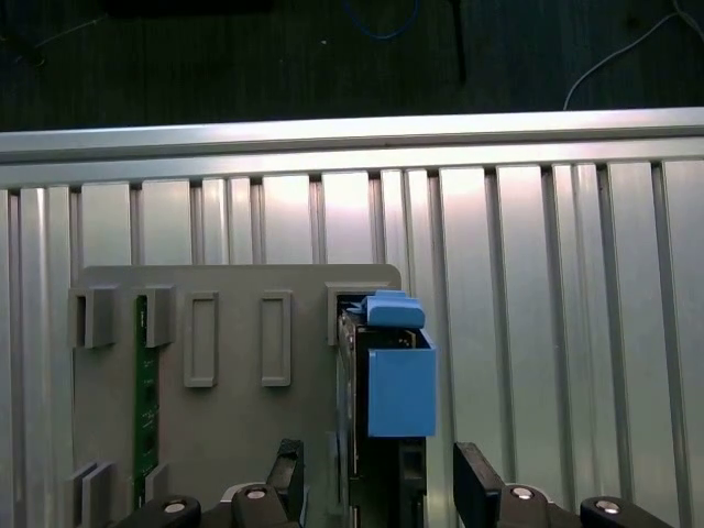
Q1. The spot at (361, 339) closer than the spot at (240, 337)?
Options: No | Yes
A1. Yes

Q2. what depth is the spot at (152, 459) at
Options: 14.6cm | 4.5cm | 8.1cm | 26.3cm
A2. 26.3cm

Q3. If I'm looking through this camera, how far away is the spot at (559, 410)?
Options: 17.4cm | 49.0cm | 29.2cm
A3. 29.2cm

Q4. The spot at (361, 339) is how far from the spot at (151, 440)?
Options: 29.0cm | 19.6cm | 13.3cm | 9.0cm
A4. 19.6cm

